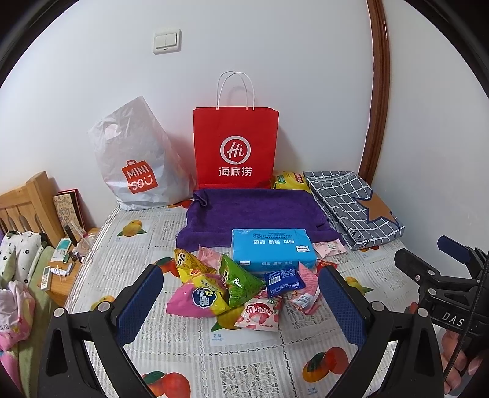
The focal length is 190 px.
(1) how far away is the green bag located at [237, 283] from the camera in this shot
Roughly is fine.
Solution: 11 inches
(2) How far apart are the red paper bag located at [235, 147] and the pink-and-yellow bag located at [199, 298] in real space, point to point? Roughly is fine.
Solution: 15 inches
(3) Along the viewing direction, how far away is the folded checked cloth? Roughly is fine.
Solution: 20 inches
